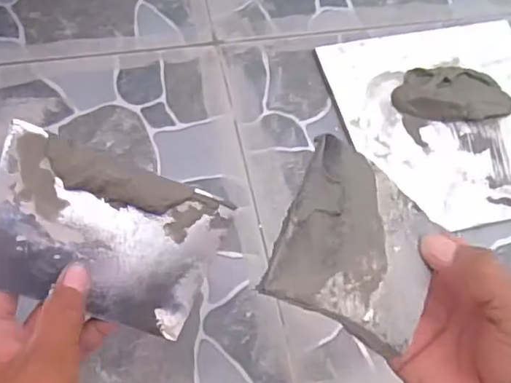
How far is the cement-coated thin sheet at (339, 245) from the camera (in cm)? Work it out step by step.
Endpoints: (288, 208), (430, 284)
True size ≈ 7.7 cm
Size in the image = √((430 − 288)² + (284 − 208)²) = 161 px
Focal length ≈ 560 px
Depth = focal length × true size / size in the image = 560 × 7.7 / 161 = 26.8 cm
